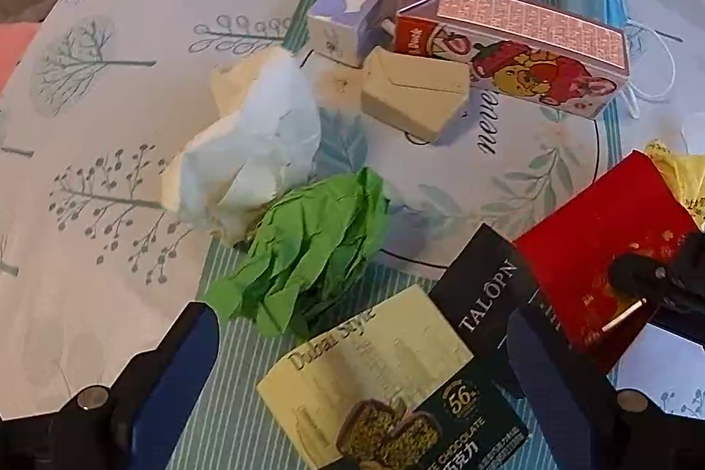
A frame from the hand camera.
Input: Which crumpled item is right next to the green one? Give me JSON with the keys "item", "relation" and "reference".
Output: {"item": "white crumpled paper", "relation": "next to", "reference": "green crumpled paper"}
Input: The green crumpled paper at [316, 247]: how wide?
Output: 5.0 cm
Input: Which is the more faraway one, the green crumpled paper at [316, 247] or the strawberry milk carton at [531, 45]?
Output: the strawberry milk carton
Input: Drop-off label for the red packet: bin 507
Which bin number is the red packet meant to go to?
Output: The red packet should go to bin 507.
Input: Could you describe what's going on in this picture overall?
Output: A robot's gripper reaches over a cloth with a leafy print, where small boxes, packets and crumpled paper are scattered. Among them are a chocolate box, a red packet with gold decoration, and wads of white and green paper. Part of another dark gripper or arm shows at the right, by the red packet.
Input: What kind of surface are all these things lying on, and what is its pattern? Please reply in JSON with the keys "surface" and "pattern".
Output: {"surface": "a pale cloth covering", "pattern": "trees, leafy sprigs and blue-green striped bands"}
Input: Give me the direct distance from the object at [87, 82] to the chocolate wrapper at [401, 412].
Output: 29.2 cm
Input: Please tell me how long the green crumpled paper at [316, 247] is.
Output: 7.9 cm
